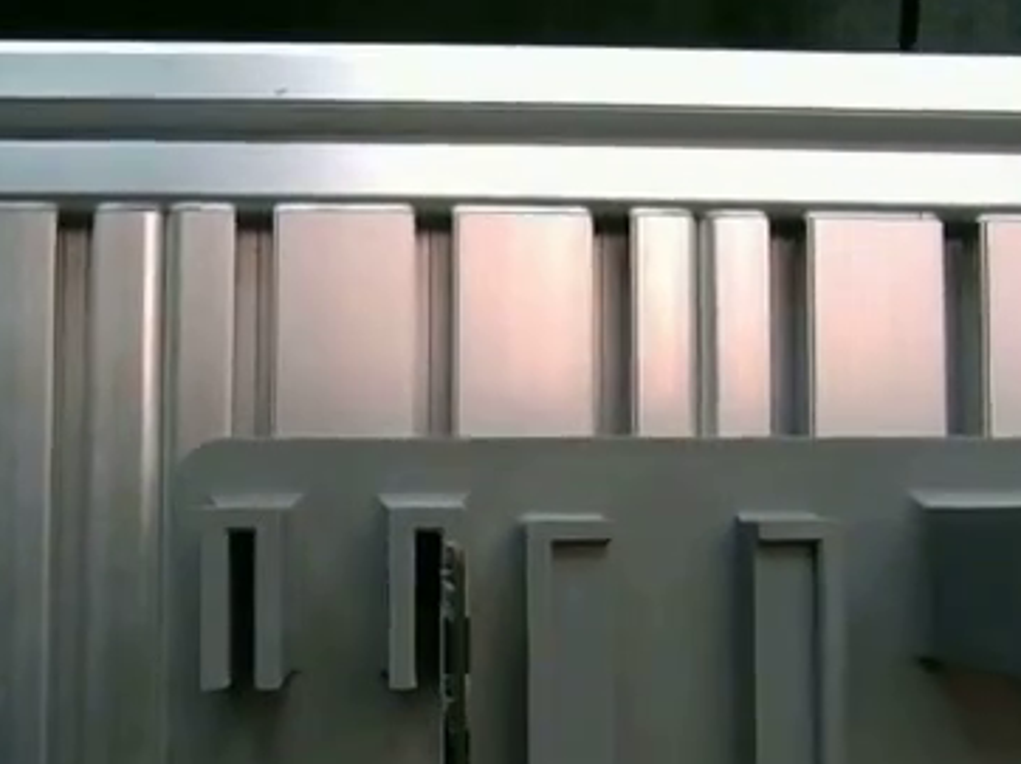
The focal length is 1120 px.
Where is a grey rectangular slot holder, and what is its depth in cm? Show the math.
Pixel: (791, 559)
Edges: (739, 660), (843, 658)
Size in the image = sqrt((843 - 739)^2 + (660 - 658)^2) = 104 px
True size ≈ 2.0 cm
Distance from the camera = focal length * true size / size in the image = 1120 * 2.0 / 104 = 21.5 cm
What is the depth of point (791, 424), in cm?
25.0
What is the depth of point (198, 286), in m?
0.246
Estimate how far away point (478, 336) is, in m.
0.246
